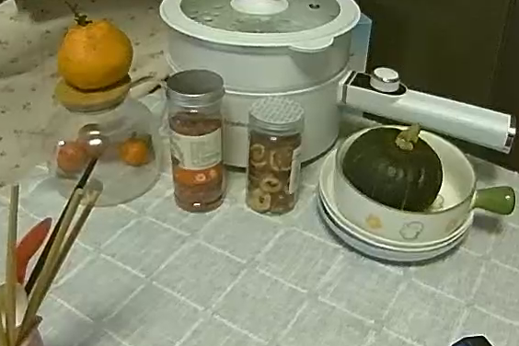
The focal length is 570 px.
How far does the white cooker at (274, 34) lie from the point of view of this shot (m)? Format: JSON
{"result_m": 0.576}
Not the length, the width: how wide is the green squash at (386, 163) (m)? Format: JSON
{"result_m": 0.099}
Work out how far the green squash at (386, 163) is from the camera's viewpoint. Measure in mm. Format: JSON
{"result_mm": 525}
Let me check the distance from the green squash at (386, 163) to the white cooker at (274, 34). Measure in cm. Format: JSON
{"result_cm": 17.7}
